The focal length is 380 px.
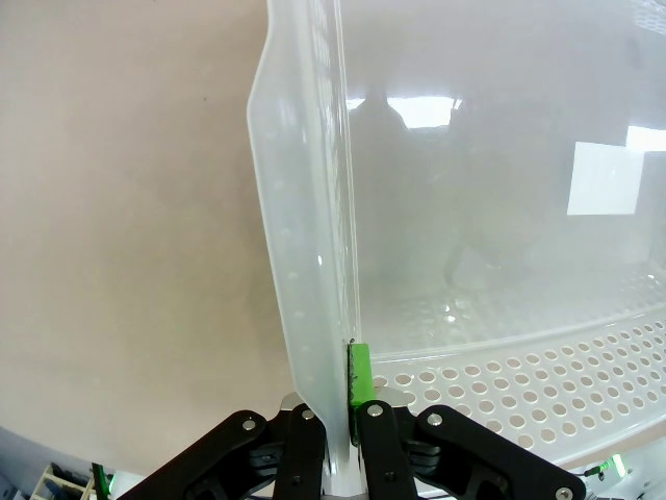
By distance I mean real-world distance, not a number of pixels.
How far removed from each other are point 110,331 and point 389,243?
0.18m

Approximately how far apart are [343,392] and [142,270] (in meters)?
0.14

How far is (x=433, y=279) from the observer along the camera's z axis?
0.18 meters

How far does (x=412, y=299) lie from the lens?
0.599ft

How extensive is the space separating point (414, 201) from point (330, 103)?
55 mm

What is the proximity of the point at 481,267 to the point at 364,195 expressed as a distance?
0.07 meters

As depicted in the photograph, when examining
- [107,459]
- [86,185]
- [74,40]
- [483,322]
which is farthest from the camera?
[107,459]

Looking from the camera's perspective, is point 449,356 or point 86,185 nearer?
point 86,185

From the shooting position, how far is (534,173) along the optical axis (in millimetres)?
153

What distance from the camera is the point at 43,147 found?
15.1cm

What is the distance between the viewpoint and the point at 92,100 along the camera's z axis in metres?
0.14

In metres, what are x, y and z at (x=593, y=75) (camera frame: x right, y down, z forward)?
(0.121, -0.083, 0.130)

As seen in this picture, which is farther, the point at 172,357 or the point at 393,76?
the point at 172,357

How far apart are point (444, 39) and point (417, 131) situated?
0.135ft

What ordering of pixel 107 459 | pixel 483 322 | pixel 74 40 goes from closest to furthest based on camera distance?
pixel 74 40, pixel 483 322, pixel 107 459

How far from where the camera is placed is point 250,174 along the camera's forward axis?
0.16 meters

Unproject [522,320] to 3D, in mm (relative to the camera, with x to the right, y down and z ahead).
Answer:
(106, 36, 189)

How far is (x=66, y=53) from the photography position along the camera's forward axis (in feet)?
0.43

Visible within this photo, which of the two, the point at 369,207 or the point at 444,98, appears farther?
the point at 369,207

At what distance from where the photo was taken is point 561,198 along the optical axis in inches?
6.22

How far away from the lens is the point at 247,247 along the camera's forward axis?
175 millimetres

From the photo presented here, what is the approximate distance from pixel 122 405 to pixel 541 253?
296mm

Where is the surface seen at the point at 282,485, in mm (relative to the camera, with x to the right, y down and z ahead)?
(-12, 53, 75)
